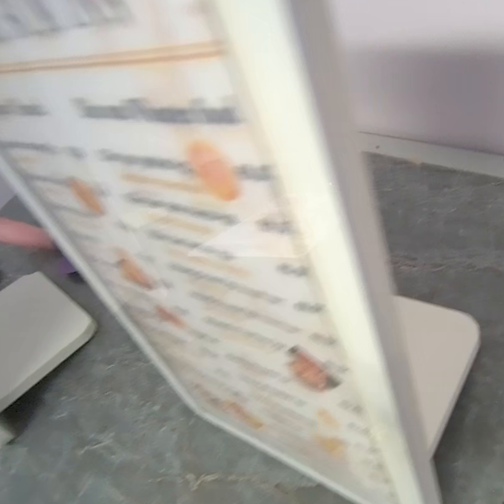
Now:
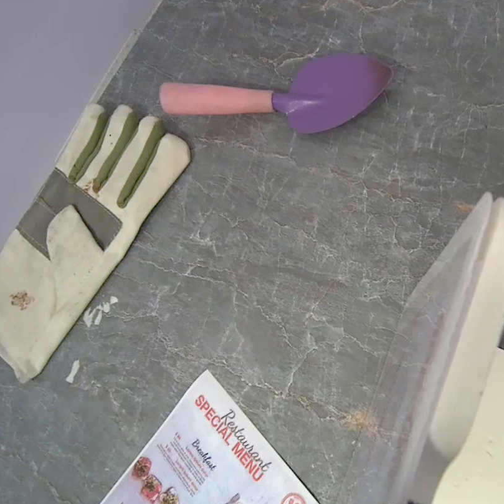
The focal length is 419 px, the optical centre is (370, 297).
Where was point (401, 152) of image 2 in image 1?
hidden
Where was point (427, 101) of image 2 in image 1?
hidden
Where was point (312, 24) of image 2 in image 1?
hidden
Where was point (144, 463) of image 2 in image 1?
out of view
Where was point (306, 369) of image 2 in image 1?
out of view
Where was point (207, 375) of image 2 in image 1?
out of view
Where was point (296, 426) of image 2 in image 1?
out of view
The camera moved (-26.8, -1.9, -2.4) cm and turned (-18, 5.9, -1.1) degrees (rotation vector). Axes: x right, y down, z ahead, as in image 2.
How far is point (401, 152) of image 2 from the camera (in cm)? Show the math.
In image 1: hidden, so can't triangulate
Depth ~ 34.7 cm
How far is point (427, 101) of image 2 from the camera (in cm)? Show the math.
In image 1: hidden, so can't triangulate
Depth ~ 35.2 cm
